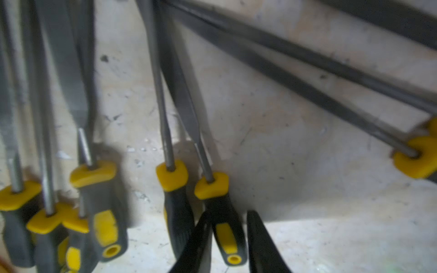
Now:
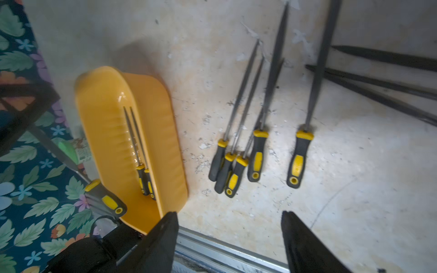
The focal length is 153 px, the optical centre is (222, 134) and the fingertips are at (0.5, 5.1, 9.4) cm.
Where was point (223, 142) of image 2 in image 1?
[15, 198]
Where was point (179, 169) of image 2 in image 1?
out of view
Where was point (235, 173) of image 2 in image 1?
[72, 244]
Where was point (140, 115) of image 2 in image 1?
out of view
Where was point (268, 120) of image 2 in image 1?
[112, 139]
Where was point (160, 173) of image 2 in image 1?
out of view
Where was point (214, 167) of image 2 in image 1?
[18, 244]
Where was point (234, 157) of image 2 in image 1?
[57, 219]
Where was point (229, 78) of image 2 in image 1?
out of view
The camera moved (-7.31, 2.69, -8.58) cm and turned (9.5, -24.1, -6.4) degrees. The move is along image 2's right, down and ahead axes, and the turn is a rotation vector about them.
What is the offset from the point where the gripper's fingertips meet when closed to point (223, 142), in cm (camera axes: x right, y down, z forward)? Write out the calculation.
Same point in image 1: (15, 198)
Lens distortion: small
Corrected for the turn = (15, 198) rotated by (-9.5, 24.1, 6.4) degrees = (125, 188)
Disparity in x = 125 − 223 = -98 px
Pixels from centre = 125 − 222 = -97 px
Depth = (focal length × move right − pixels from centre × move ahead) ÷ disparity = (153 × (-7.31) − (-97) × (-8.58)) ÷ (-98) = (-1118.43 − 832.26) ÷ (-98) = -1950.69 ÷ (-98) = 19.9 cm
Right of the camera = (x − centre x) × depth ÷ focal length = (223 − 222) × 19.9 ÷ 153 = 0.1 cm
Down from the camera = (y − centre y) × depth ÷ focal length = (142 − 134) × 19.9 ÷ 153 = 1.0 cm
From the fingertips = (right, down, depth) − fingertips = (0.1, 1.0, 19.9) − (0.5, 5.1, 9.4) = (-0.4, -4.1, 10.5) cm
Between the fingers? no
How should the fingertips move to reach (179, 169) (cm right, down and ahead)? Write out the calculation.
Same point in image 1: out of view, so can't triangulate
Depth by eye ≈ 24.9 cm
Right of the camera ≈ -7.0 cm
Down from the camera ≈ 5.3 cm
From the fingertips = (right, down, depth) − fingertips = (-7.0, 5.3, 24.9) − (0.5, 5.1, 9.4) = (-7.5, 0.2, 15.5) cm
Between the fingers? no
